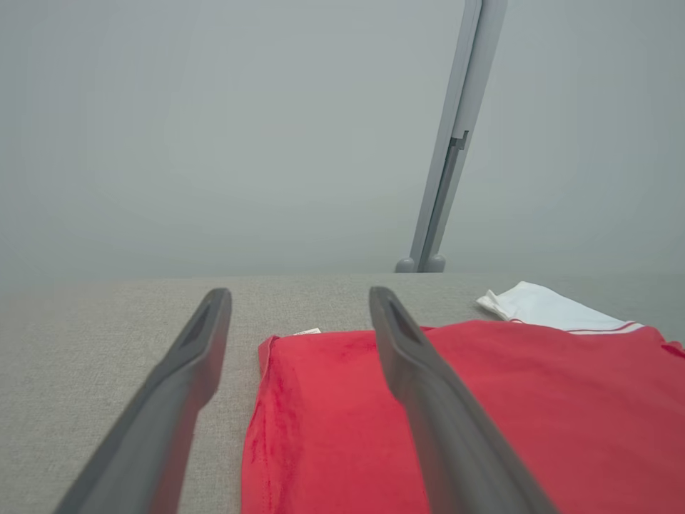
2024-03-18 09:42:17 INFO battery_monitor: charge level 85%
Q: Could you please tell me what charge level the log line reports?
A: 85%
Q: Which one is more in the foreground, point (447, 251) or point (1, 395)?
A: point (1, 395)
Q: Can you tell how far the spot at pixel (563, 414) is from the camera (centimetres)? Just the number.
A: 26.6
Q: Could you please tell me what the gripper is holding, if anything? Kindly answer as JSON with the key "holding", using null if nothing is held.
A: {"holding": null}
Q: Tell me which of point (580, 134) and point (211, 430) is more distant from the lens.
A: point (580, 134)
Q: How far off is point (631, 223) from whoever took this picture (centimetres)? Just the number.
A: 85.7
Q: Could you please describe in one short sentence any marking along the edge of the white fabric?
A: The white fabric has a thin red line running along its edge.
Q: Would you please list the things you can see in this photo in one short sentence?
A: I can see two grey gripper fingers, red fabric, some white fabric, a grey surface and metal posts against a plain pale background.
